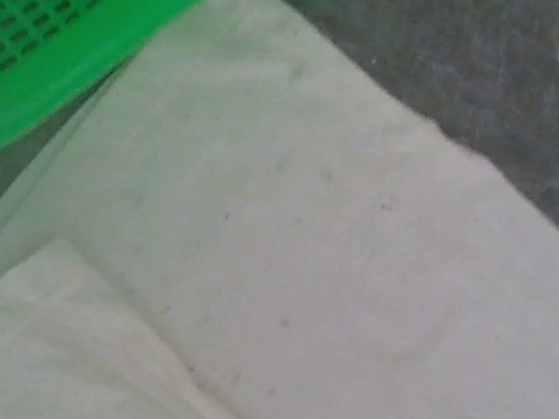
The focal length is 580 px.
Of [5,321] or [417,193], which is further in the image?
[417,193]

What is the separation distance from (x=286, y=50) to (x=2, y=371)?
201 millimetres

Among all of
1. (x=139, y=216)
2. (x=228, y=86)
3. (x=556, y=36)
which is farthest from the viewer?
(x=556, y=36)

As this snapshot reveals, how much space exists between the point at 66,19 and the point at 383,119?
0.534 ft

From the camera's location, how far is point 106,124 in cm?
26.7

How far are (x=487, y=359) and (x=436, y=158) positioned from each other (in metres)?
0.12

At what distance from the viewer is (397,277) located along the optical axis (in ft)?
1.00

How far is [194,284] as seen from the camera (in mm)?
268

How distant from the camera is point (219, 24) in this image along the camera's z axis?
0.29m

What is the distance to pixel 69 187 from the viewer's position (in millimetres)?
257

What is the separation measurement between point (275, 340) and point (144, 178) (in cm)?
9.8

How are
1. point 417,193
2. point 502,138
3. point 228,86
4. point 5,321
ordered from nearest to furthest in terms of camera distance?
point 5,321, point 228,86, point 417,193, point 502,138

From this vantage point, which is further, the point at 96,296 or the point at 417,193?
the point at 417,193

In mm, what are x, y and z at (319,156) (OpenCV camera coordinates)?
(21, -27, 301)

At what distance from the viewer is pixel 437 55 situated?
0.34m

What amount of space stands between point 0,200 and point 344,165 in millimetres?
163

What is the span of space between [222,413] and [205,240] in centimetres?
8.1

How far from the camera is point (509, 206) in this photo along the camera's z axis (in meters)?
0.34

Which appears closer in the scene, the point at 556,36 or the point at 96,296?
the point at 96,296

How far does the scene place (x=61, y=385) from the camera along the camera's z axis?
24.1cm

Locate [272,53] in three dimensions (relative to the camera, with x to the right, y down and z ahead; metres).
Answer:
(-0.003, -0.079, 0.302)

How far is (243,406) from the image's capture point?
0.868ft

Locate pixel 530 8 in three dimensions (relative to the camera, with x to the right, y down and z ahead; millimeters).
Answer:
(158, -127, 369)
